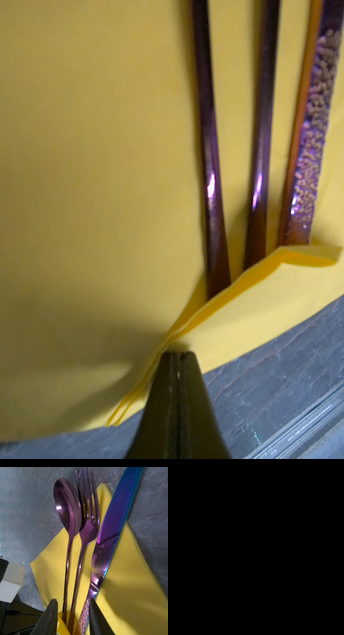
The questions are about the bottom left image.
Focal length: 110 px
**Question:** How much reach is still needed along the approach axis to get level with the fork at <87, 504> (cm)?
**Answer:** Looks like 4.7 cm.

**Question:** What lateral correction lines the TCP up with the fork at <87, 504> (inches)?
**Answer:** I'd say 0.6 in right.

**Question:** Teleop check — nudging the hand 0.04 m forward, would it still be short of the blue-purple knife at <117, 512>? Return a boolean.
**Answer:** False

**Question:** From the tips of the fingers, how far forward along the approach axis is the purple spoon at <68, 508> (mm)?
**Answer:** Roughly 48 mm ahead of the tips.

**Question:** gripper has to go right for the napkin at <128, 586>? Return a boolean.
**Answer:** True

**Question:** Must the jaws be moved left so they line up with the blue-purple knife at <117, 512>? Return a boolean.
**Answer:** False

